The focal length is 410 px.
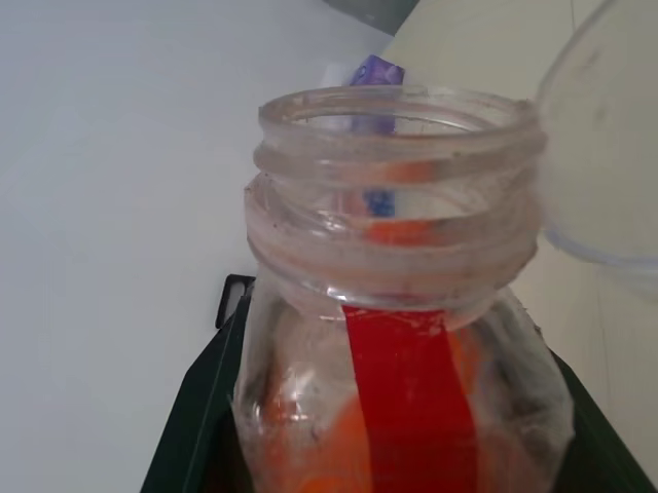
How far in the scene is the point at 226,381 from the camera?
0.215 feet

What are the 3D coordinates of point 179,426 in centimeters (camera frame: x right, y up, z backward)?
(-2.3, -2.7, -6.1)

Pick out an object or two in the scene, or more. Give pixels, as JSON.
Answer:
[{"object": "red label strip", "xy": [411, 402]}]

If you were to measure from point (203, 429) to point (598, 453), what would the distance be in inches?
2.39

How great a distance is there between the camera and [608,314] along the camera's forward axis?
233mm

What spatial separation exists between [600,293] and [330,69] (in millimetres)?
539

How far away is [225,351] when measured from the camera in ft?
0.230

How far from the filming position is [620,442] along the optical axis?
0.206ft

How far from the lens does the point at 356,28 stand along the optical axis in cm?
79.0

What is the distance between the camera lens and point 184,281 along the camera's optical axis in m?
0.541

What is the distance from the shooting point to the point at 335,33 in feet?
2.516

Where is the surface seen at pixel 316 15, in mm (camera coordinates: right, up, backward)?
(-24, 441, -763)

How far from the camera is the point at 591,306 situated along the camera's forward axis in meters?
0.242
